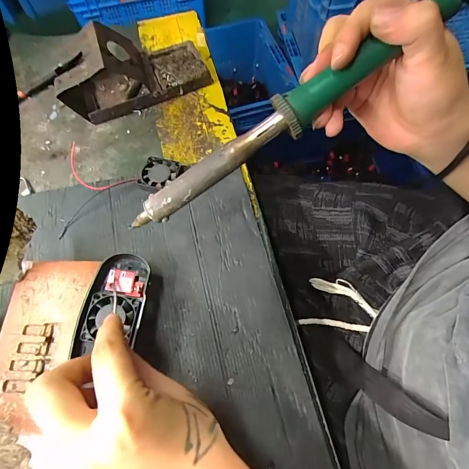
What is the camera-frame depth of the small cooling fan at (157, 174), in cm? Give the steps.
Edge pixels: (141, 171), (184, 171)
Real size across the line of sight ≈ 4.8 cm
Size in the image = 184 − 141 = 43 px
Focal length ≈ 320 px
Depth = focal length × real size / size in the image = 320 × 4.8 / 43 = 35.7 cm
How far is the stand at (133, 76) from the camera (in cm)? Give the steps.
Edge pixels: (55, 95), (196, 47)
Real size across the line of sight ≈ 17.8 cm
Size in the image = √((196 − 55)² + (95 − 47)²) = 149 px
Depth = focal length × real size / size in the image = 320 × 17.8 / 149 = 38.2 cm
